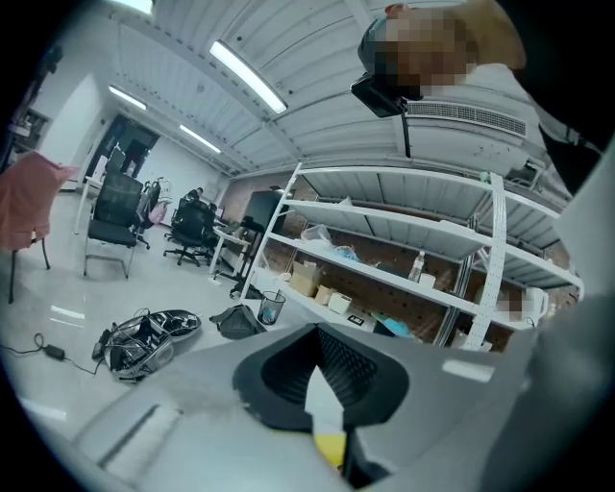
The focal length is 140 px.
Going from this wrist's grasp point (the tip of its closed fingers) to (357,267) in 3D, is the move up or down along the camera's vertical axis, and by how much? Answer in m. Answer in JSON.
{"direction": "down", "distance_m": 0.072}

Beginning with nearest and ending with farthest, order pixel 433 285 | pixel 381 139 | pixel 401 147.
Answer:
pixel 433 285 < pixel 401 147 < pixel 381 139

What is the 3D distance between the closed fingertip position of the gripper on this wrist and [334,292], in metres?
1.107

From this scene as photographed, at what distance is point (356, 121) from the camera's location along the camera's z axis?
1490 mm

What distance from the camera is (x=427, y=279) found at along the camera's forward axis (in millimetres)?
712

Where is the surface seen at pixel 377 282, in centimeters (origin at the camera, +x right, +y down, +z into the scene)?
(69.4, 35.6, 141.0)

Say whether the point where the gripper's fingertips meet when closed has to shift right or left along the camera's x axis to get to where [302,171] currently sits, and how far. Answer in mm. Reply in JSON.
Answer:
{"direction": "left", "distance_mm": 104}

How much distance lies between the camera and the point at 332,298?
1.059 meters

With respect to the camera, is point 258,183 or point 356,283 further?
point 258,183

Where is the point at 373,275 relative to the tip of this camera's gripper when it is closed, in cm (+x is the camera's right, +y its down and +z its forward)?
(38.9, 11.4, 75.6)

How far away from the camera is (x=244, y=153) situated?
3.195 meters

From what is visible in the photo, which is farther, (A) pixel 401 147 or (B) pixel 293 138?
(B) pixel 293 138

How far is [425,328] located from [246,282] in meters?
1.911

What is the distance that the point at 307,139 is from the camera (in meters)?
2.155

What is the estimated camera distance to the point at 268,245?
2.419 meters

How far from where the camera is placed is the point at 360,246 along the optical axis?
1.585 m

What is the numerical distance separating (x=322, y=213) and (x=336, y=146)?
1.528 m

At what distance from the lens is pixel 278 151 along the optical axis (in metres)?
2.743

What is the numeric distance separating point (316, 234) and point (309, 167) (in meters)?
1.725

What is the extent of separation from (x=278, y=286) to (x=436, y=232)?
1.347 metres

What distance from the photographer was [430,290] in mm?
664

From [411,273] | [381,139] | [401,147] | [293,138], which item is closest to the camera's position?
[411,273]

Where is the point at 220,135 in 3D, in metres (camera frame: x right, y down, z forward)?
(-2.168, -2.728, 2.622)

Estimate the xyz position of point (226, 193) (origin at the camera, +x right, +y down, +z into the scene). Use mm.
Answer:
(-2891, -1902, 4381)

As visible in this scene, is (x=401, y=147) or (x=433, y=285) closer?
(x=433, y=285)

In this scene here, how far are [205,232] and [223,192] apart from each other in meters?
2.903

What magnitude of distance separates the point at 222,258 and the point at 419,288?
3.671 meters
